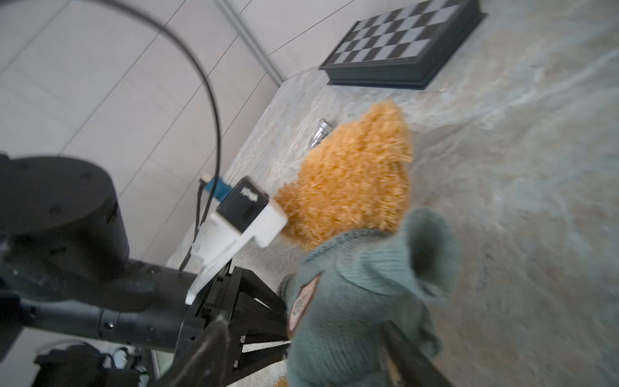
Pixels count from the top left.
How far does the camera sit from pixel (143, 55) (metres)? Roughly 0.538 m.
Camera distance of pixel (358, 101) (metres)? Estimated at 0.386 m.
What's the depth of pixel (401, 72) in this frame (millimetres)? Roughly 312 mm from the viewpoint.
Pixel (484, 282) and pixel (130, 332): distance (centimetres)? Around 26.2 cm, point to point.
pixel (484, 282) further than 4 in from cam yes
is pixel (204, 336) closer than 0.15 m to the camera yes
